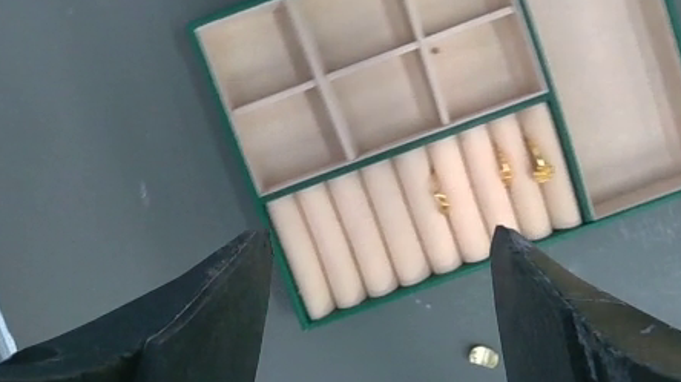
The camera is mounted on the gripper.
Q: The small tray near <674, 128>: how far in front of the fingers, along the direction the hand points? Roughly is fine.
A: 5 in
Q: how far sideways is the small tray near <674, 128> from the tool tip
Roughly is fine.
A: Right 6 in
